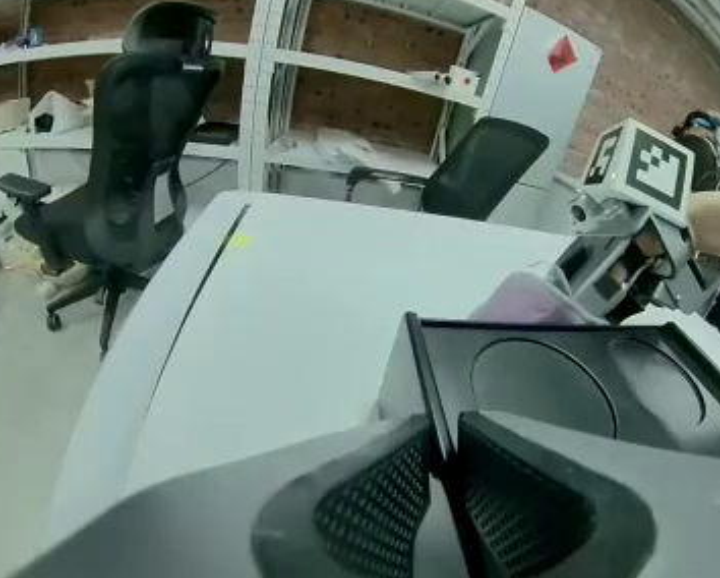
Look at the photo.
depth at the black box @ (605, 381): 13.2 cm.
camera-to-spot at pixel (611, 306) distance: 17.8 cm.
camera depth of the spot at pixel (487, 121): 104.0 cm.
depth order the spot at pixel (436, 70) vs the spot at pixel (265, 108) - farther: The spot at pixel (436, 70).
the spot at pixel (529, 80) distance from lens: 116.0 cm.
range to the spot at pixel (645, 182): 14.9 cm.
